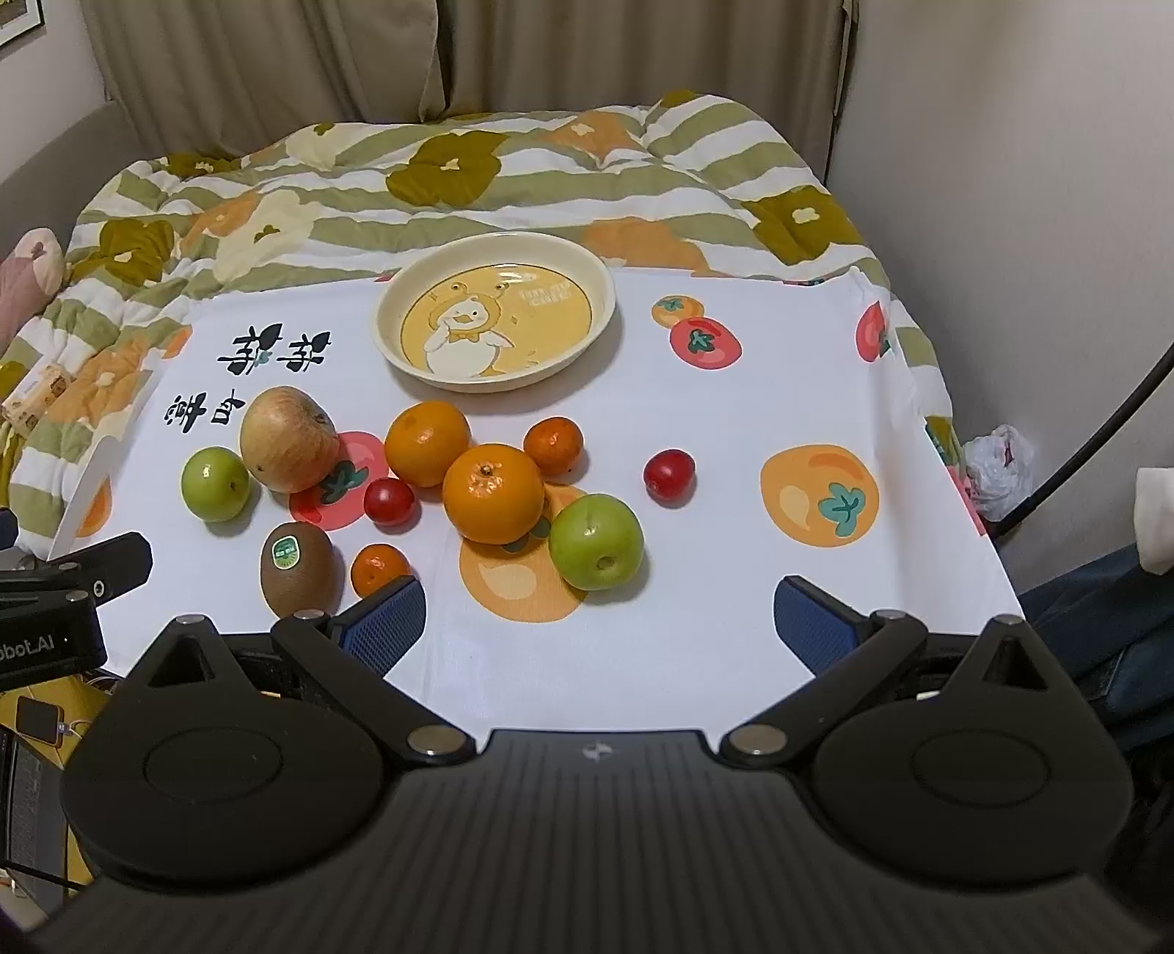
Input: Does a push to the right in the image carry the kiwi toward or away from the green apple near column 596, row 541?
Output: Toward
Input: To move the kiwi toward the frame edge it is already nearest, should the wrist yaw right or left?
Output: Right
